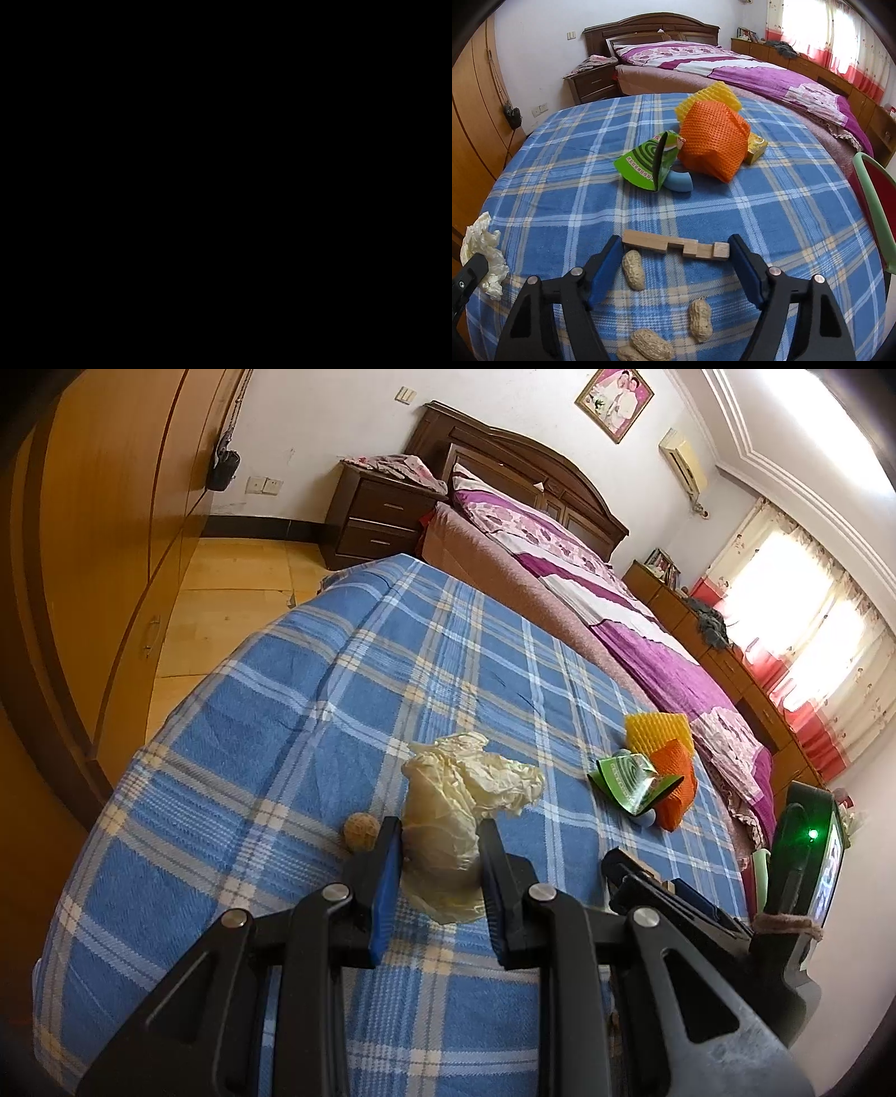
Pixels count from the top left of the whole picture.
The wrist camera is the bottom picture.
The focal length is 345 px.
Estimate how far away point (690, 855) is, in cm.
26.8
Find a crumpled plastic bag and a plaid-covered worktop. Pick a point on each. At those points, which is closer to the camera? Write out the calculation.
Crumpled plastic bag: pixel (465, 812), depth ≈ 10.9 cm
Plaid-covered worktop: pixel (269, 728), depth ≈ 15.5 cm
Compare the depths: 10.9 < 15.5
Closer to the camera: crumpled plastic bag
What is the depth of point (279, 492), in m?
1.24
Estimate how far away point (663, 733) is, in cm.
30.5
